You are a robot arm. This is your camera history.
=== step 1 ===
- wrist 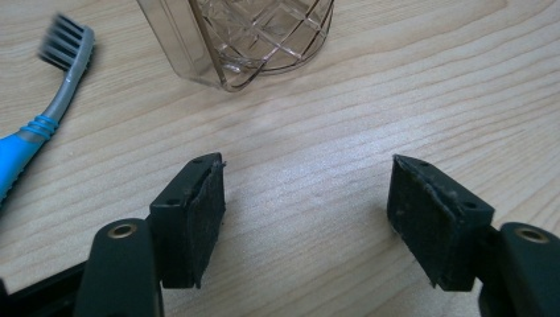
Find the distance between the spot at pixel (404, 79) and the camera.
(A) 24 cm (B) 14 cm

B

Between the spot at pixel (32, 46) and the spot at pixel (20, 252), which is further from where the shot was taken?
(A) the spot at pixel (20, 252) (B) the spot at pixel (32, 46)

B

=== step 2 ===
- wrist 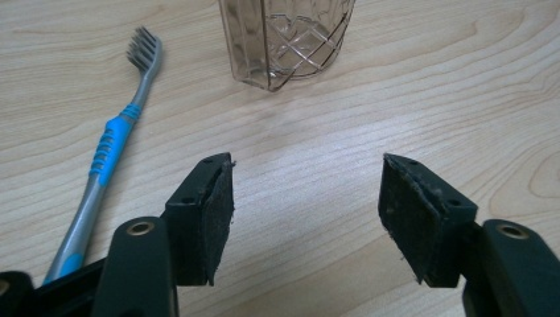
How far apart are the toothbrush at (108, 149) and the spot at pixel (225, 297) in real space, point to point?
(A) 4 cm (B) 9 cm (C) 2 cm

B

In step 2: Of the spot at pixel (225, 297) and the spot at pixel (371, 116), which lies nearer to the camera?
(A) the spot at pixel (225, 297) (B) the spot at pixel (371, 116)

A

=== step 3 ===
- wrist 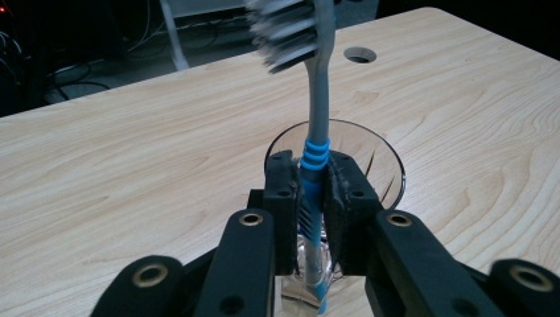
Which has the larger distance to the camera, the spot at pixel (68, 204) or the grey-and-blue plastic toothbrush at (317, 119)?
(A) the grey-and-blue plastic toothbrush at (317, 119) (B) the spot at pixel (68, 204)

B

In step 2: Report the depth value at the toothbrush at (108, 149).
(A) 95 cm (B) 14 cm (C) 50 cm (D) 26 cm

B

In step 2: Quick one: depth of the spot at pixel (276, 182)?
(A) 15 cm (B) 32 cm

A

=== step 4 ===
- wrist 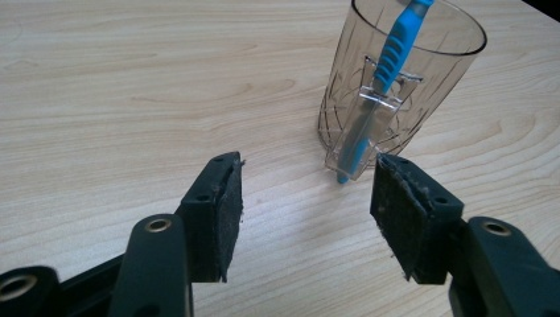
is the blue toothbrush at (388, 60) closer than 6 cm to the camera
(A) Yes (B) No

B

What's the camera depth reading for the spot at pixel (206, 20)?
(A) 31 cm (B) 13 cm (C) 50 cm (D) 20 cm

A

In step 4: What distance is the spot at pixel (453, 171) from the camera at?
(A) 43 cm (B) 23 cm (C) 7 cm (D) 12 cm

B

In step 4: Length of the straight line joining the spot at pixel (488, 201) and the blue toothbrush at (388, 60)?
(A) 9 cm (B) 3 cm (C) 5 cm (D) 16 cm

D

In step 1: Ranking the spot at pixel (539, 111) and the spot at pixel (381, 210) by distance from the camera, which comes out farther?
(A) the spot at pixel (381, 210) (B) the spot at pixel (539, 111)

B

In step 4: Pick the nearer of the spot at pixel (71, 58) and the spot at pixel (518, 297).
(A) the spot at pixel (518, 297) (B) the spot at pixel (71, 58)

A

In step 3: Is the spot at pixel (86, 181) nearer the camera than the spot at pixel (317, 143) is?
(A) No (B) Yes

A

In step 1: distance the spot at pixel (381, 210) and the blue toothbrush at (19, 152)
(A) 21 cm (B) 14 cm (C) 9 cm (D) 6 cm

B

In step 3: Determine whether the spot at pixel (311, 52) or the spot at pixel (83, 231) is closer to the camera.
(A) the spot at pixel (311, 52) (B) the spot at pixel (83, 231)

A

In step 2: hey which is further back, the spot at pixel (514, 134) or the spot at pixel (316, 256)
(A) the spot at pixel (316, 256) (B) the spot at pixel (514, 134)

B

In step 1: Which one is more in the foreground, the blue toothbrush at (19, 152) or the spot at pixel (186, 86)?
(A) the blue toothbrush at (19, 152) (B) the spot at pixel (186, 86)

A

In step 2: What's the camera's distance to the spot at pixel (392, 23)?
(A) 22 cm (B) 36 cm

A

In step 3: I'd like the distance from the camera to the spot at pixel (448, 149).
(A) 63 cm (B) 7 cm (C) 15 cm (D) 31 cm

D

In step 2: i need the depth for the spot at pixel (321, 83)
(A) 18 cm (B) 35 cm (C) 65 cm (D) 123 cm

A

